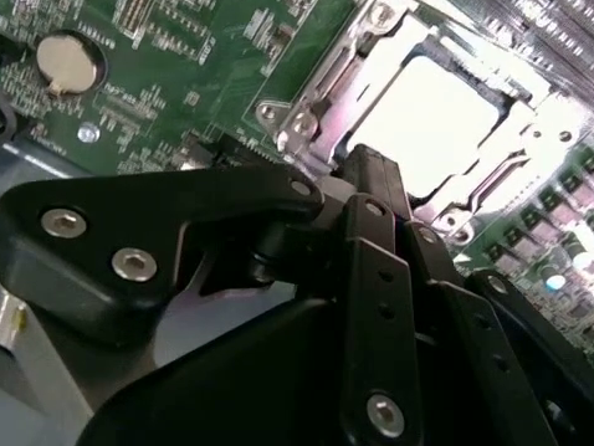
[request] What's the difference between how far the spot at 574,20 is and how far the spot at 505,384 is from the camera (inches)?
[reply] around 2.8 inches
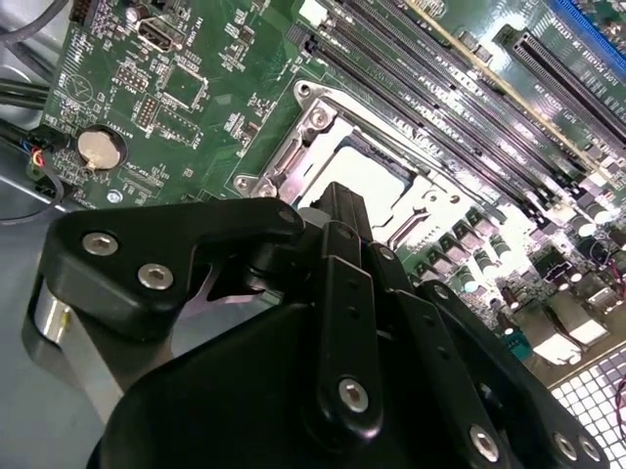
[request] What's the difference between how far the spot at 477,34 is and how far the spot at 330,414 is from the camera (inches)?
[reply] around 3.9 inches
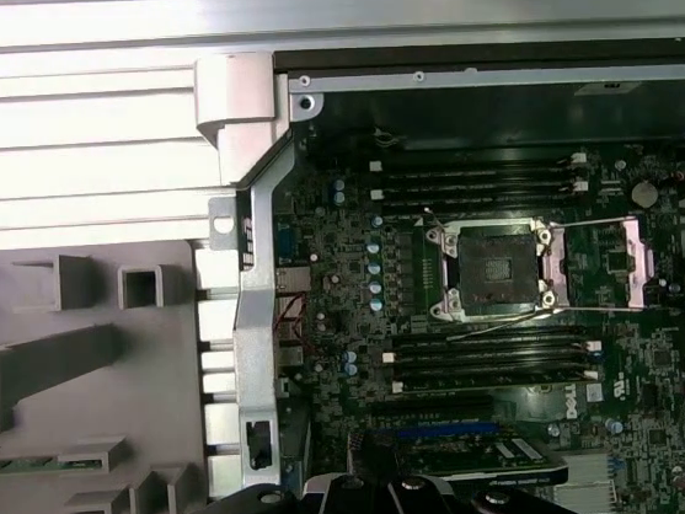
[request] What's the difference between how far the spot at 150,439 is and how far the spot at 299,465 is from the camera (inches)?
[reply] around 4.6 inches
